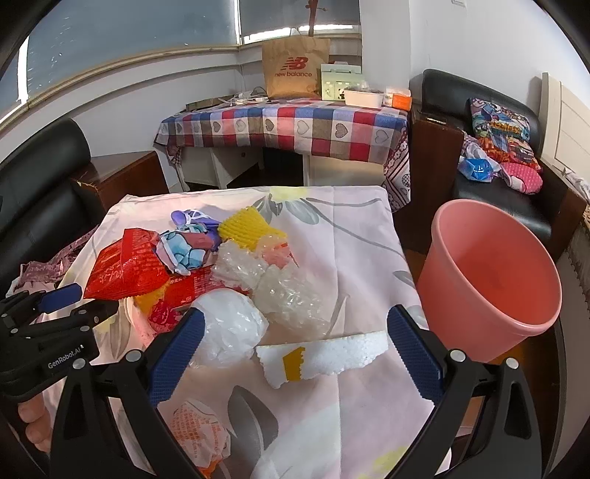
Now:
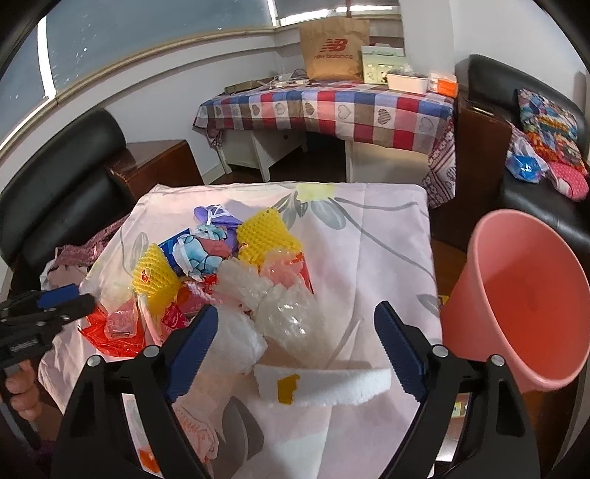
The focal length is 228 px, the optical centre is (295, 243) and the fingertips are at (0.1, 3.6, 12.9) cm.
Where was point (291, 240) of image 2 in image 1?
[275, 231]
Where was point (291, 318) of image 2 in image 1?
[291, 291]
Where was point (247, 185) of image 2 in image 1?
[222, 191]
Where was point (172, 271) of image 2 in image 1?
[157, 267]
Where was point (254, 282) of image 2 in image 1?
[252, 261]
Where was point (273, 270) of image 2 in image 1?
[264, 255]
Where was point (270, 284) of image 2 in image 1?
[266, 264]
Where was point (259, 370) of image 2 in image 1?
[261, 350]
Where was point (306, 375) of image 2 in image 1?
[310, 347]
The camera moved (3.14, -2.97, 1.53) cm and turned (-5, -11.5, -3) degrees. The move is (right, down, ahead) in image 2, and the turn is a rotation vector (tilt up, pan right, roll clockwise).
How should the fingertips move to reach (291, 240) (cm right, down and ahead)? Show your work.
Same point in image 1: (275, 231)
Lens distortion: small
With the camera's turn undone = (275, 231) rotated by (5, 11.5, 3) degrees = (322, 211)
Disparity in x = 322 - 291 = 31 px
Pixels from centre = 322 - 295 = 27 px
Depth = (focal length · move right - pixels from centre · move ahead) / disparity = (228 · 3.14 - 27 · 1.53) / 31 = (715.92 - 41.31) / 31 = 674.61 / 31 = 21.8 cm
Right of the camera = (x - centre x) · depth / focal length = (291 - 295) · 21.8 / 228 = -0.4 cm
Down from the camera = (y - centre y) · depth / focal length = (240 - 243) · 21.8 / 228 = -0.3 cm
From the fingertips = (right, down, depth) - fingertips = (-0.4, -0.3, 21.8) - (0.1, 3.6, 12.9) = (-0.5, -3.9, 8.9) cm
Between the fingers? no
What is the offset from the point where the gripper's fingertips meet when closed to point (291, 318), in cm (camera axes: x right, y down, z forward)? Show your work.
Same point in image 1: (291, 291)
Lens distortion: small
With the camera's turn undone = (291, 291) rotated by (5, 11.5, 3) degrees = (335, 272)
Disparity in y = 272 - 318 = -46 px
Pixels from centre = 272 - 243 = 29 px
Depth = (focal length · move down - pixels from centre · move ahead) / disparity = (228 · (-2.97) - 29 · 1.53) / (-46) = (-677.16 - 44.37) / (-46) = -721.53 / (-46) = 15.7 cm
Right of the camera ≈ -0.3 cm
Down from the camera ≈ 5.4 cm
From the fingertips = (right, down, depth) - fingertips = (-0.3, 5.4, 15.7) - (0.1, 3.6, 12.9) = (-0.4, 1.8, 2.8) cm
Between the fingers? no
